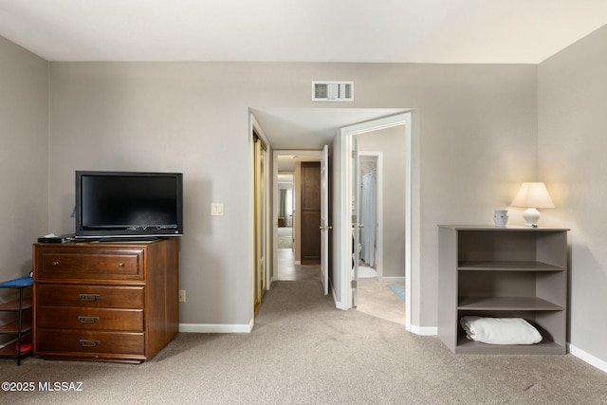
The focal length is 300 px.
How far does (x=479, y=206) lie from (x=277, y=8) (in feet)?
7.84

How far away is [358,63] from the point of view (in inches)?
111

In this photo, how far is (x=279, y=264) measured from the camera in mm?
6227

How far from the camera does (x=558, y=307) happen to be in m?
2.47

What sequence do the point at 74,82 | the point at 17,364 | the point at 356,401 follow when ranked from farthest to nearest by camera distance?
the point at 74,82, the point at 17,364, the point at 356,401

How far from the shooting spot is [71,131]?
2803 mm

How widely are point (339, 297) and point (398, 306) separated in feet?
2.40

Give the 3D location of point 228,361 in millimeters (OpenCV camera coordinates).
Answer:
(-574, 1212, 2289)

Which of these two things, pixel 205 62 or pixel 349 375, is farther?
pixel 205 62

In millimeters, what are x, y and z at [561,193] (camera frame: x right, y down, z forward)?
(2214, -81, 2578)

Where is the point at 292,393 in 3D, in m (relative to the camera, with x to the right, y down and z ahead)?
(-0.07, 1.21, 1.91)

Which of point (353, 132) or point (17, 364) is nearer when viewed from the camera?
point (17, 364)

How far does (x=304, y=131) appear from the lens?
3.66 metres

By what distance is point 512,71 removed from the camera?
9.21ft

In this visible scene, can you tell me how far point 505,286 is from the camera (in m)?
2.80

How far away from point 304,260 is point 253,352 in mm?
3765

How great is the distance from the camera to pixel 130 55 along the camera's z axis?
2.70 metres

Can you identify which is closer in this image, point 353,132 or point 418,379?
point 418,379

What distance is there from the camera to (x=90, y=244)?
226cm

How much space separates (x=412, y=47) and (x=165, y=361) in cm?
321

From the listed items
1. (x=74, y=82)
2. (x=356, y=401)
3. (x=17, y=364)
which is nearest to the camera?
(x=356, y=401)

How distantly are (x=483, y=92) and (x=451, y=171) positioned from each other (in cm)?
80

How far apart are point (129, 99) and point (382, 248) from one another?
12.8 feet
